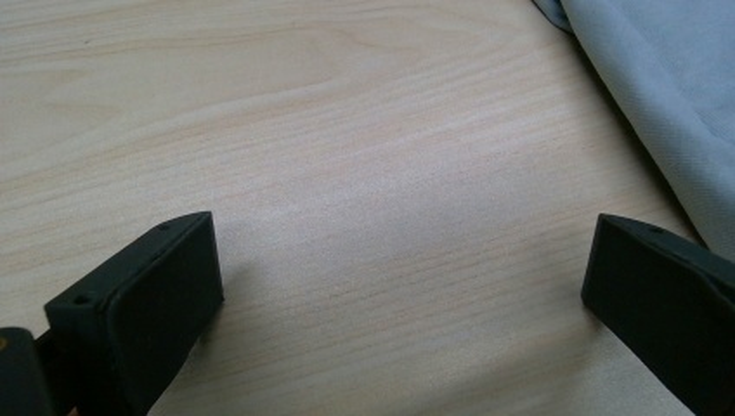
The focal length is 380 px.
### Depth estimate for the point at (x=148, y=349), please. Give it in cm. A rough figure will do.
6cm

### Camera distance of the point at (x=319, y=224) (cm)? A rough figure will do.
10cm

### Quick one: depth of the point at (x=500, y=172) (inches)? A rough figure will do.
4in

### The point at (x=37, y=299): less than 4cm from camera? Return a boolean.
false

